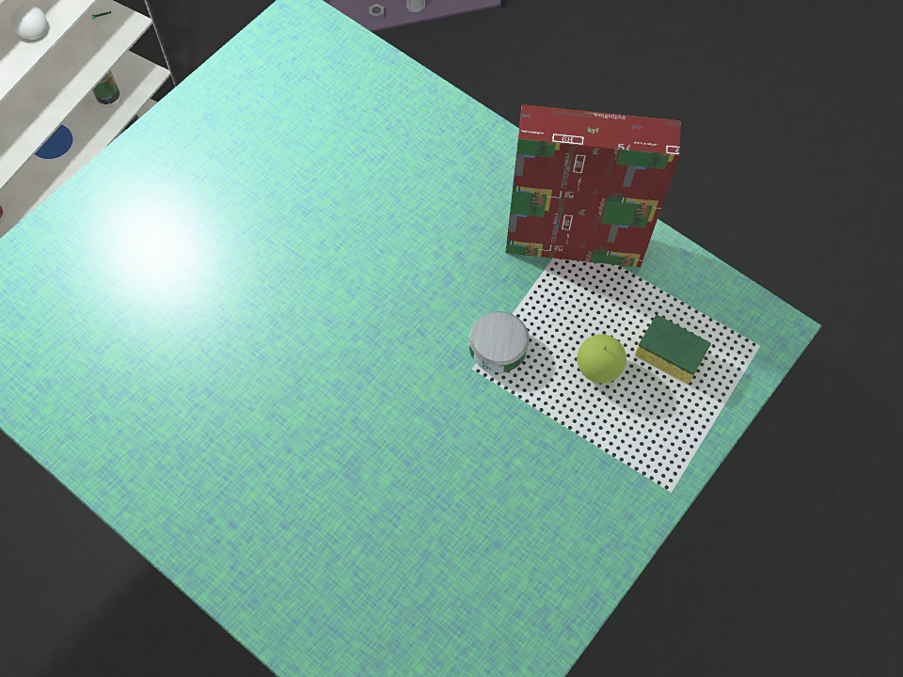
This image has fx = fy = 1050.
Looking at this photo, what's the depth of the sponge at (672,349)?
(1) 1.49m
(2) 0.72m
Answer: 1
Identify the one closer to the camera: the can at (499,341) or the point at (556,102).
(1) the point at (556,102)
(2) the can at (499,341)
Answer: 2
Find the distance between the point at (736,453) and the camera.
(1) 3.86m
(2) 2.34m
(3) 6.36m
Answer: 2
